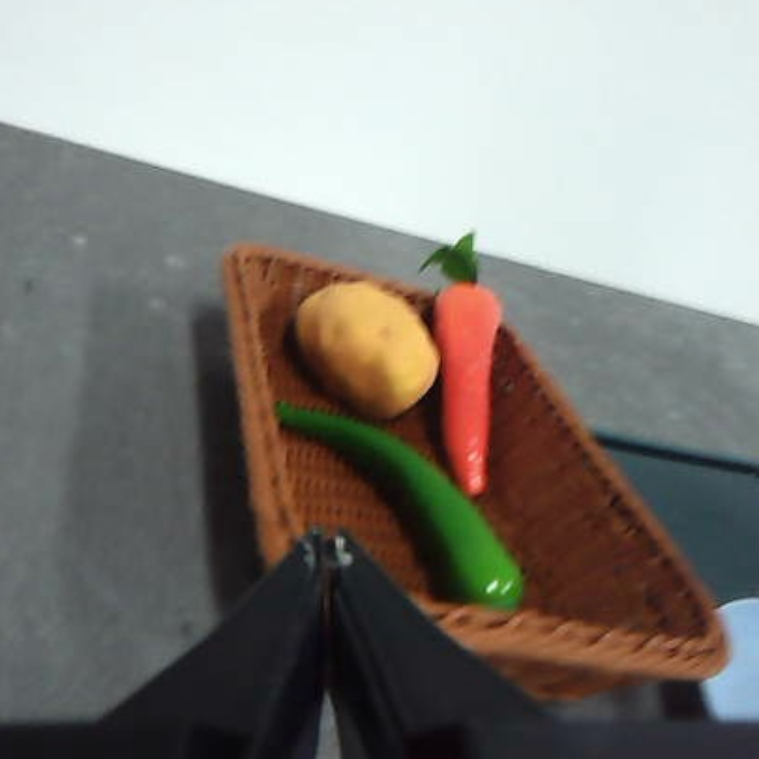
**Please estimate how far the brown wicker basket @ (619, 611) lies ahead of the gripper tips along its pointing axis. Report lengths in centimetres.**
19.6 cm

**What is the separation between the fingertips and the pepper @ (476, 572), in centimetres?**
22.5 cm

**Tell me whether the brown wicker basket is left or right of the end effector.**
Right

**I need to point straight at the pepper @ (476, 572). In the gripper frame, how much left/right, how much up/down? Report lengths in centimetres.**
Right by 6.1 cm, down by 11.9 cm

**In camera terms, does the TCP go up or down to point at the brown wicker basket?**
Down

